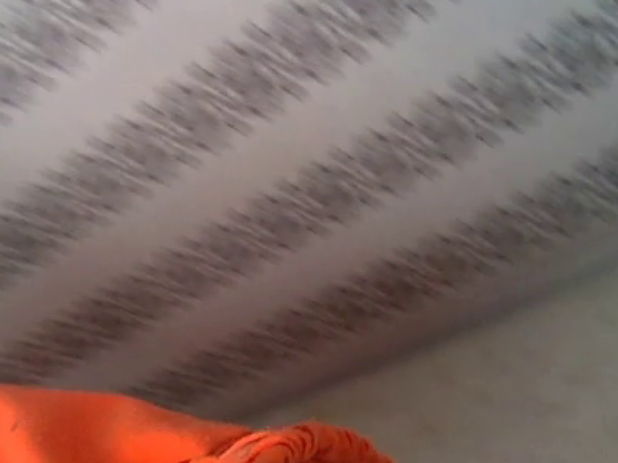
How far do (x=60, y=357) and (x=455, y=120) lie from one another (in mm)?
519

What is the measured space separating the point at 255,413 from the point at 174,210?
292 millimetres

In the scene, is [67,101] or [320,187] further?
[320,187]

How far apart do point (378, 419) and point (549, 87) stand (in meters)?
0.35

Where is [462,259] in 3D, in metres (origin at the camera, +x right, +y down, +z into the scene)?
(0.155, 0.030, 0.651)

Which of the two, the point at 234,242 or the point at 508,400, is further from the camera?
the point at 234,242

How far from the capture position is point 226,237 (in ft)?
2.07

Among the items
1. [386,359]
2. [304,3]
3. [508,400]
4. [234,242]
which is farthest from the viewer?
[386,359]

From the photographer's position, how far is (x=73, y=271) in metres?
0.65

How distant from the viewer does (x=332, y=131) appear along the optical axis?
57.1 cm

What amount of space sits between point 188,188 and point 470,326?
1.073 feet

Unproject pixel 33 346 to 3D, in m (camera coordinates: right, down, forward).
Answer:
(-0.330, 0.138, 0.711)

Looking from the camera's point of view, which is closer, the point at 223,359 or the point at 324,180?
the point at 324,180

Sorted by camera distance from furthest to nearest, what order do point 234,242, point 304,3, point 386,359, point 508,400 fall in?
point 386,359 → point 234,242 → point 508,400 → point 304,3

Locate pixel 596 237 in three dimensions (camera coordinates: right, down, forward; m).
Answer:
(0.281, 0.007, 0.639)

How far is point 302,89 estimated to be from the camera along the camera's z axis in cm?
54.8

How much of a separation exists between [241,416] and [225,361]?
8.9 centimetres

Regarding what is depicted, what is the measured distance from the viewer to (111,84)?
540mm

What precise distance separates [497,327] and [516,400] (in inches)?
3.67

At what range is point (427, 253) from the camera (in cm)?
64.7

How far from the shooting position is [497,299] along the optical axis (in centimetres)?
67.7

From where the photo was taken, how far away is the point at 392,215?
0.62 m

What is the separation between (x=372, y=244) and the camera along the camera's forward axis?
640 mm
